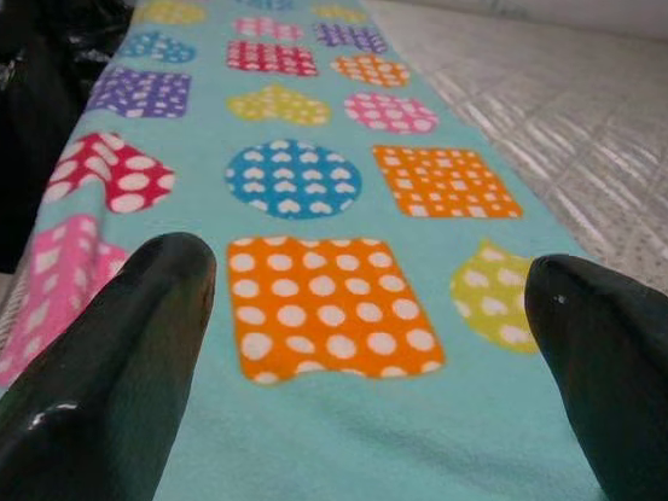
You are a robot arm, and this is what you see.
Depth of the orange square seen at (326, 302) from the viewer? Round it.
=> about 0.36 m
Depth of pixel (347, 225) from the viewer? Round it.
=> about 0.44 m
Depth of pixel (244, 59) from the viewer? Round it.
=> about 0.72 m
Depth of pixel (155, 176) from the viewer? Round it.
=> about 0.45 m
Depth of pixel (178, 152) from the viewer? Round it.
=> about 0.49 m
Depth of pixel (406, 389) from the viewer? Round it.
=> about 0.31 m
